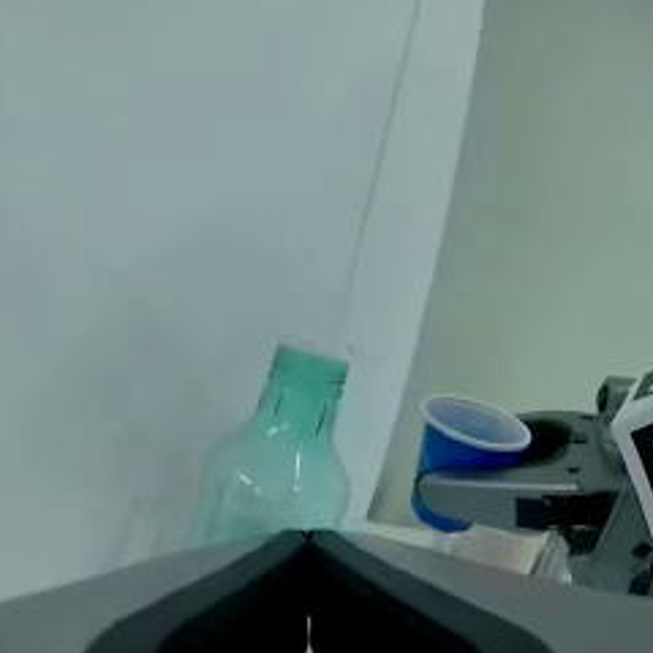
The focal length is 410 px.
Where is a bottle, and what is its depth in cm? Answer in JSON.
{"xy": [287, 447], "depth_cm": 31.3}
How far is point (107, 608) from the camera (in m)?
0.065
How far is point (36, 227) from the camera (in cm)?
42.3
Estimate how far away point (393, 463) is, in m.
0.600
